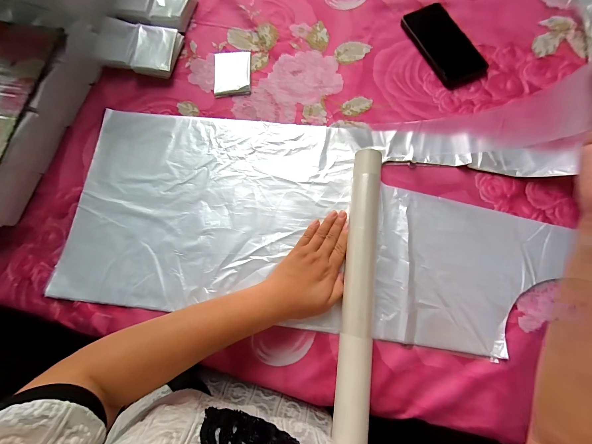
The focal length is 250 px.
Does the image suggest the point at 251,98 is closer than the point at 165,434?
No

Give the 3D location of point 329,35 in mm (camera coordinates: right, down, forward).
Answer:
(60, -335, 448)

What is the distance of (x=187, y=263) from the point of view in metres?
0.357

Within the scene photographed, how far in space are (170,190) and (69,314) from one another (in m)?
0.221

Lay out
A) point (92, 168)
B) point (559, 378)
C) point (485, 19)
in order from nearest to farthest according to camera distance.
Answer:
point (559, 378) < point (92, 168) < point (485, 19)

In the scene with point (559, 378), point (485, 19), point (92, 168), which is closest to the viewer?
point (559, 378)

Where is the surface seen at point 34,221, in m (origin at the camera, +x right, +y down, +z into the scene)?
(-0.392, -0.001, 0.373)

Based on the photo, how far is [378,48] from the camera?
43.5cm

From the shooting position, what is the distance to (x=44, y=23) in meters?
0.393

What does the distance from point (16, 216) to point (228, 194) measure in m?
0.318

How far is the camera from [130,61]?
0.418m

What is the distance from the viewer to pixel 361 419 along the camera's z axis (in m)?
0.274

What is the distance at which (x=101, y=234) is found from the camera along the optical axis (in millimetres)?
370

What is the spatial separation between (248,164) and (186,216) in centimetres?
12.4

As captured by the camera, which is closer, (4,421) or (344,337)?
(4,421)

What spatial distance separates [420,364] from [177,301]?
327mm

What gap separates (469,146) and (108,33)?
615 mm

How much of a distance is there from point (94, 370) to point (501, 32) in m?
0.733

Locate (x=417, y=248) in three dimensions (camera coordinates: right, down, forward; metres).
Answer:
(0.169, 0.037, 0.345)

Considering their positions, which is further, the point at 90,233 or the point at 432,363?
the point at 90,233

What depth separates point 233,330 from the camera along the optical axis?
0.276 meters

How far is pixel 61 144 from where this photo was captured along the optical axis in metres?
0.405

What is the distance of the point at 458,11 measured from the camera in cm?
44.5
